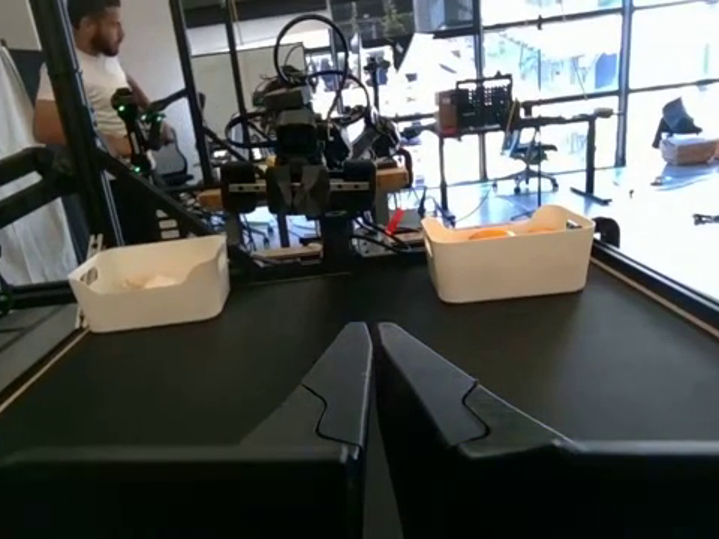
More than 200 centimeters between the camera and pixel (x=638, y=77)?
Yep.
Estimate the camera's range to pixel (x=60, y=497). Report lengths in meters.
0.03
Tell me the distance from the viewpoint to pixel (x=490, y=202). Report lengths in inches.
146
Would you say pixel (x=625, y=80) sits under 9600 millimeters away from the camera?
Yep.
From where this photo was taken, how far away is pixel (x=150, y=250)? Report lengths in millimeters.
719
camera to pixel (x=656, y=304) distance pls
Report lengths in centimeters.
55
